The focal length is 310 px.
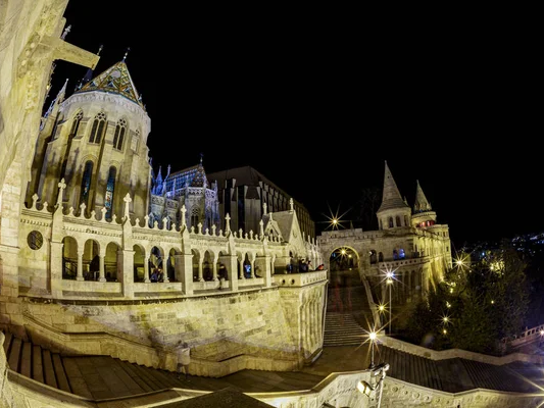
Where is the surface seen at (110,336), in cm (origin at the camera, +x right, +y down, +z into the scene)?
(-577, 472, 1089)

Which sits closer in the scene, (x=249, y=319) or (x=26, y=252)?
(x=26, y=252)

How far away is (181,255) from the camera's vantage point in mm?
15107

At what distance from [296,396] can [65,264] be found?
41.6 feet

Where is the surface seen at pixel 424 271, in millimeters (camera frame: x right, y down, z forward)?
(18335, 8189, 37473)

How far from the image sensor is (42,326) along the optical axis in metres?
9.57

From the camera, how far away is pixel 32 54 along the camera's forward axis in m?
5.54

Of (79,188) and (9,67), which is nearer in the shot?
(9,67)

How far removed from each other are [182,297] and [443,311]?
85.8 ft

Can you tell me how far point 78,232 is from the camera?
39.0ft

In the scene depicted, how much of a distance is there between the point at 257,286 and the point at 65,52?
1565cm

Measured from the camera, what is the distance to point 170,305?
13754mm

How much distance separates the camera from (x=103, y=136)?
2416cm

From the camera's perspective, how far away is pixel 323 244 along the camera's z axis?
122 feet

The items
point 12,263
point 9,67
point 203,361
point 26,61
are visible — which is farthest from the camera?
point 203,361

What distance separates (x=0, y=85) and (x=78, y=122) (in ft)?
79.0

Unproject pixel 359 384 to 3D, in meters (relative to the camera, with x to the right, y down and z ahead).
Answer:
(2.29, 4.70, 8.07)

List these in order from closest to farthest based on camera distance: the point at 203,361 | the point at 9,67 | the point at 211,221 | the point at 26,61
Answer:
the point at 9,67, the point at 26,61, the point at 203,361, the point at 211,221

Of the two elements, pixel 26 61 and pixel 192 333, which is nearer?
pixel 26 61

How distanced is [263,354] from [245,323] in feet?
7.23

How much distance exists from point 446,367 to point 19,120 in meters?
28.9

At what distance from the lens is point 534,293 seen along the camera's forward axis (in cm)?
4683

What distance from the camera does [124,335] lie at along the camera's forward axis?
1187cm
